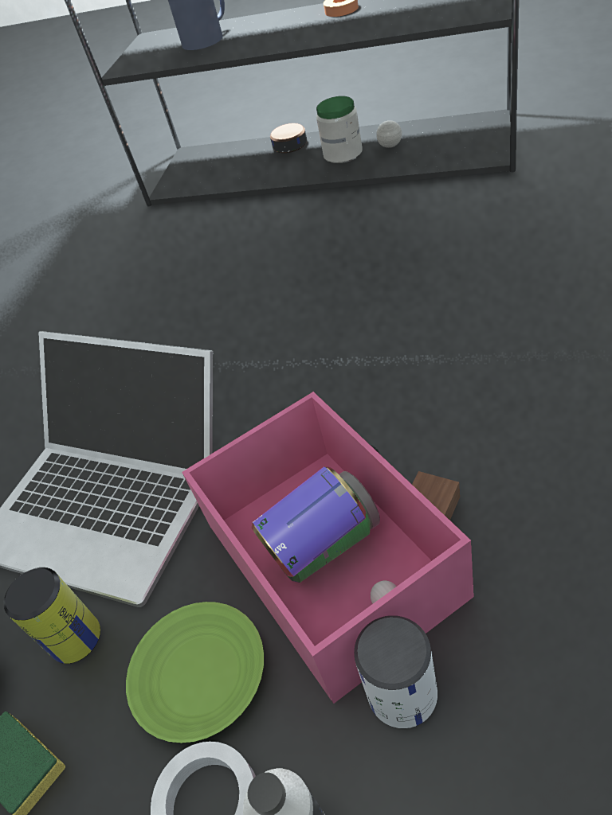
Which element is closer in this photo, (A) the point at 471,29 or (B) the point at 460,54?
(A) the point at 471,29

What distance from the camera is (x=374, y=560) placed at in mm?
859

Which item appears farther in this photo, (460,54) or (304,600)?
(460,54)

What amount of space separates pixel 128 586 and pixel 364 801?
0.387 metres

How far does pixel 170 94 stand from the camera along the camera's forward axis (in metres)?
2.093

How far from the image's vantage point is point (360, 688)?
757 millimetres

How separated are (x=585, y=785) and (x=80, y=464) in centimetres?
77.9

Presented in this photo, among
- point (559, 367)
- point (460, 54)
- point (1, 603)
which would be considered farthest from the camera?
point (460, 54)

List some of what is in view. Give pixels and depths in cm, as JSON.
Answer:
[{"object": "can", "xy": [52, 615], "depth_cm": 77.6}]

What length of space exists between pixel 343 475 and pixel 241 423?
266mm

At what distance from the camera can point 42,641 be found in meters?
0.801

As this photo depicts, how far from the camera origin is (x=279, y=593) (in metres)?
0.853

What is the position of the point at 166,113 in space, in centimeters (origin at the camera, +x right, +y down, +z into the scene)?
(-34.4, -72.8, 171.8)

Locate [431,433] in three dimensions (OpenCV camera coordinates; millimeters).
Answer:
(178, 37, 984)

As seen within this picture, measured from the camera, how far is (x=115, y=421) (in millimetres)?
1037

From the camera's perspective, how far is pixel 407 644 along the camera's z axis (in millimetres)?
667

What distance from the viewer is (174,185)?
1643 millimetres

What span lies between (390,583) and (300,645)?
13.4cm
